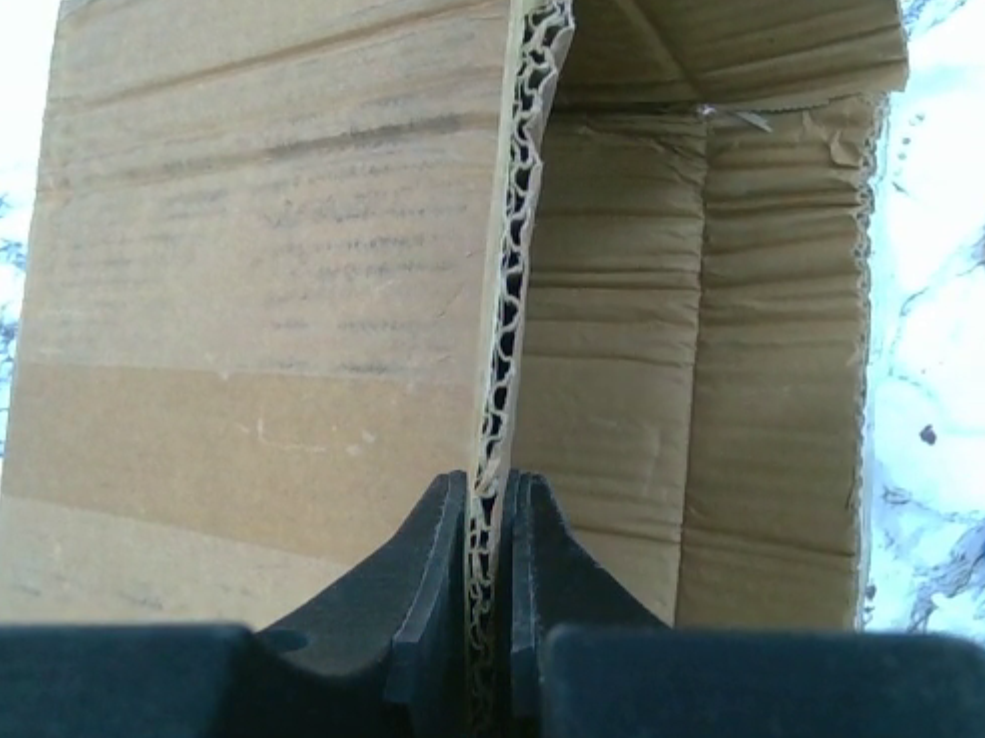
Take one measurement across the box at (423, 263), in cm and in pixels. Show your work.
True size ≈ 28.0 cm
Edges: (28, 262), (863, 265)
Size in pixels = sqrt((863 - 28)^2 + (265 - 262)^2) = 835 px
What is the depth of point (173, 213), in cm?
22.5
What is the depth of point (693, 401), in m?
0.287
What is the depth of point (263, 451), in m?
0.193
